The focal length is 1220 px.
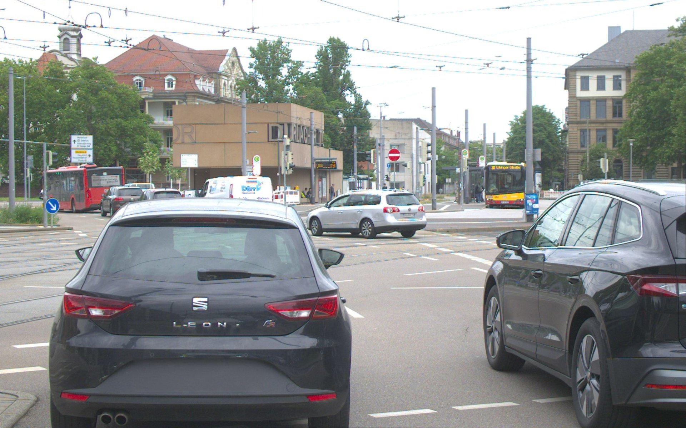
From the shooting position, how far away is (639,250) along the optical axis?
7.22 m

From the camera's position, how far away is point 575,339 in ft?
26.9

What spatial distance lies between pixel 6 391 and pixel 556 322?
13.1 ft

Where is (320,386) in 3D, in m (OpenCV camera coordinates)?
(-0.10, 0.90, 6.28)

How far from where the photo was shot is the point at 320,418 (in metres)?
6.28

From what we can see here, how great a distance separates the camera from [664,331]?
21.9 feet

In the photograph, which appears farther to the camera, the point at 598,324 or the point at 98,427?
the point at 598,324

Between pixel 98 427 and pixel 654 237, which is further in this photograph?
pixel 654 237

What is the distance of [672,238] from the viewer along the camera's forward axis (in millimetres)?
6926

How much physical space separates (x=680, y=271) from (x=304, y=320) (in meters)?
2.14

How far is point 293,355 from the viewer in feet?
20.7

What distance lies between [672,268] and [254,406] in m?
2.44

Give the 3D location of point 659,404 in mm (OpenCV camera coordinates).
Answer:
(1699, 1036, 6525)

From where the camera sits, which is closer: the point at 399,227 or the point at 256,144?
the point at 399,227

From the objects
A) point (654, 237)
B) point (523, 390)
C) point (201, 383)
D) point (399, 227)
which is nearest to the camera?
point (201, 383)

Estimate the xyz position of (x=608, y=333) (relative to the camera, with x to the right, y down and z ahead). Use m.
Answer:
(1.66, 0.77, 7.59)

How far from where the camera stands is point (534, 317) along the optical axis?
9.05 m

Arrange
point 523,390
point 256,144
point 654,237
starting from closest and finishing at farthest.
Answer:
point 654,237 < point 523,390 < point 256,144

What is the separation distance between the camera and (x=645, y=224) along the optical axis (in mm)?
7478

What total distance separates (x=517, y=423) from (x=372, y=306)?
760cm

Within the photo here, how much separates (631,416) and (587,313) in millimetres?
979

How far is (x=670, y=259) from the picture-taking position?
6.93 meters

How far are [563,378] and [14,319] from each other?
8143 mm
